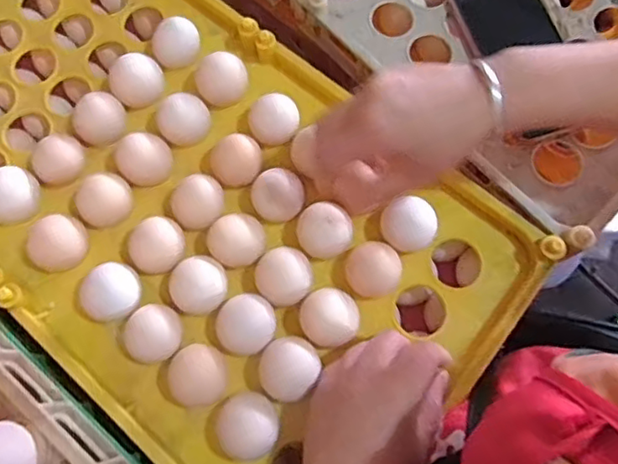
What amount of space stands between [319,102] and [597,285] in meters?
0.974

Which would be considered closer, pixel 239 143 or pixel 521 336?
pixel 239 143

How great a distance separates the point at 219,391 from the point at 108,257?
0.136 meters

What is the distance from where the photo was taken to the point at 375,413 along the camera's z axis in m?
0.365

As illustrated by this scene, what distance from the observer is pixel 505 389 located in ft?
1.357

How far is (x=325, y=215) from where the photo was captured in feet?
1.421

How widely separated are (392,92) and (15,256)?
316 millimetres

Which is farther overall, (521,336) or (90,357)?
(521,336)

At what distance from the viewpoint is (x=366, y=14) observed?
50.2 centimetres

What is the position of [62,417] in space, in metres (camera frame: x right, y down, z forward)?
(-0.155, 0.113, 0.401)

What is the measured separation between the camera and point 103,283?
1.417 feet

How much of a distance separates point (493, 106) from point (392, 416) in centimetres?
18.9

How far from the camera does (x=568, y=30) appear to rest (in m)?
0.495

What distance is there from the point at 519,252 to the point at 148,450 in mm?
296

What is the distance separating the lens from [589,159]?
47.1cm

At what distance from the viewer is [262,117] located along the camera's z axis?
0.466 metres

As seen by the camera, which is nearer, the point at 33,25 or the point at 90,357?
the point at 90,357

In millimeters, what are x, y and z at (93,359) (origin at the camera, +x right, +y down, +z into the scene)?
(-156, 88, 453)

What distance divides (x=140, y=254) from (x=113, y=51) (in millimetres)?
211

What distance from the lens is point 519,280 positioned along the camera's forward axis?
448 millimetres

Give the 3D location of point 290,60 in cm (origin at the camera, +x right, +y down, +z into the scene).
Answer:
(-1.6, -14.6, 48.9)
